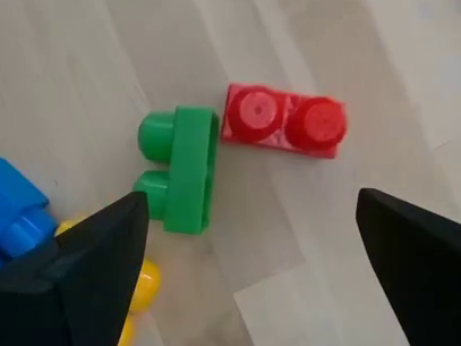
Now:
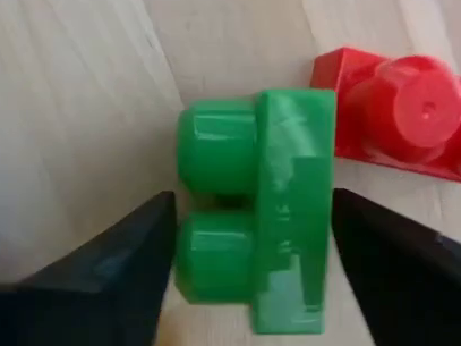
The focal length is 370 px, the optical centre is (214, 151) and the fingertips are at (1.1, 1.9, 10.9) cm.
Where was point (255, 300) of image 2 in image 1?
[164, 217]
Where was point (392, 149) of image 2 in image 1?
[241, 131]
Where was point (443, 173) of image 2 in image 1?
[290, 148]
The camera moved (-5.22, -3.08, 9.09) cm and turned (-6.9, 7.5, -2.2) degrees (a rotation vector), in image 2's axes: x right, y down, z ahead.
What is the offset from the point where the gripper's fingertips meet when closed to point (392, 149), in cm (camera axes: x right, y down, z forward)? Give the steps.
Match in image 1: (241, 131)
Lens distortion: small
With the camera's turn undone = (241, 131) rotated by (6.9, -7.5, 2.2) degrees = (194, 86)
Parallax in x = 194 − 392 = -198 px
Pixels from centre = 194 − 214 = -20 px
Depth = (focal length × move right − pixels from centre × move ahead) ÷ parallax = (370 × (-5.22) − (-20) × 9.09) ÷ (-198) = (-1931.4 − (-181.8)) ÷ (-198) = -1749.6 ÷ (-198) = 8.8 cm
Right of the camera = (x − centre x) × depth ÷ focal length = (392 − 214) × 8.8 ÷ 370 = 4.2 cm
Down from the camera = (y − centre y) × depth ÷ focal length = (149 − 151) × 8.8 ÷ 370 = 0.0 cm
Offset = (right, down, depth) − fingertips = (4.2, 0.0, 8.8) − (1.1, 1.9, 10.9) = (3.1, -1.9, -2.1) cm
Is that point where the fingertips would close? no
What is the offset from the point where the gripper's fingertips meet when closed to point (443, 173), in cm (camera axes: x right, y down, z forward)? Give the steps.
Match in image 1: (290, 148)
Lens distortion: small
With the camera's turn undone = (290, 148) rotated by (6.9, -7.5, 2.2) degrees = (242, 106)
Parallax in x = 242 − 443 = -201 px
Pixels from centre = 242 − 214 = 28 px
Depth = (focal length × move right − pixels from centre × move ahead) ÷ parallax = (370 × (-5.22) − 28 × 9.09) ÷ (-201) = (-1931.4 − 254.52) ÷ (-201) = -2185.92 ÷ (-201) = 10.9 cm
Right of the camera = (x − centre x) × depth ÷ focal length = (443 − 214) × 10.9 ÷ 370 = 6.7 cm
Down from the camera = (y − centre y) × depth ÷ focal length = (173 − 151) × 10.9 ÷ 370 = 0.6 cm
Offset = (right, down, depth) − fingertips = (6.7, 0.6, 10.9) − (1.1, 1.9, 10.9) = (5.6, -1.3, 0.0) cm
Is that point where the fingertips would close? no
